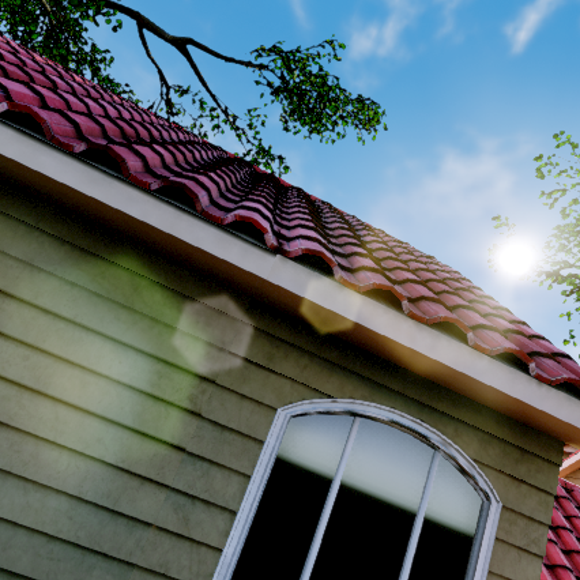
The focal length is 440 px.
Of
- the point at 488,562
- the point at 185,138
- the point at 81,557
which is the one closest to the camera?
the point at 81,557

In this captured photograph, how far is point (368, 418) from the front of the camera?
11.1 feet

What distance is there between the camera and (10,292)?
9.45ft

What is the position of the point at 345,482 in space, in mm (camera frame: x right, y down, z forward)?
(416, 1459, 3216)

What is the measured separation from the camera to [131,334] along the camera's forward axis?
3026 millimetres

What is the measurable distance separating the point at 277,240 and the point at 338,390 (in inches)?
48.5

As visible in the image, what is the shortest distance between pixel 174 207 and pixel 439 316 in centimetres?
197

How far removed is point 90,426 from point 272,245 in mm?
1708

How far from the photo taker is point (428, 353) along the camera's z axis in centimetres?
309

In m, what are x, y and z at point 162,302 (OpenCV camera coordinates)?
(-0.93, 0.10, 3.15)

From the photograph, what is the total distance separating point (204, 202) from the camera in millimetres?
3018

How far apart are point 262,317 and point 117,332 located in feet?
3.42

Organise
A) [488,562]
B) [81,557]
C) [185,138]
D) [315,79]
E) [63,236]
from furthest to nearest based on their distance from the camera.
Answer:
[315,79]
[185,138]
[488,562]
[63,236]
[81,557]

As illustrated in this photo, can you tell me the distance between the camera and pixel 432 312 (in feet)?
10.5

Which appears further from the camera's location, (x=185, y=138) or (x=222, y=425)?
(x=185, y=138)

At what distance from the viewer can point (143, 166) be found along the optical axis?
10.3 feet

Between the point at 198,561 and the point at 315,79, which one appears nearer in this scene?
the point at 198,561

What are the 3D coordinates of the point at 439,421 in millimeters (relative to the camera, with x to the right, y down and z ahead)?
(1209, 1072, 3503)

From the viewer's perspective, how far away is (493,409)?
3663 millimetres

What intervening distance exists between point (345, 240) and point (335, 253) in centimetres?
58

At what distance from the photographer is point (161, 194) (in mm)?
2939

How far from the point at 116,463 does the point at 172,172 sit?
7.56ft

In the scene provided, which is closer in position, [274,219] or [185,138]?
[274,219]
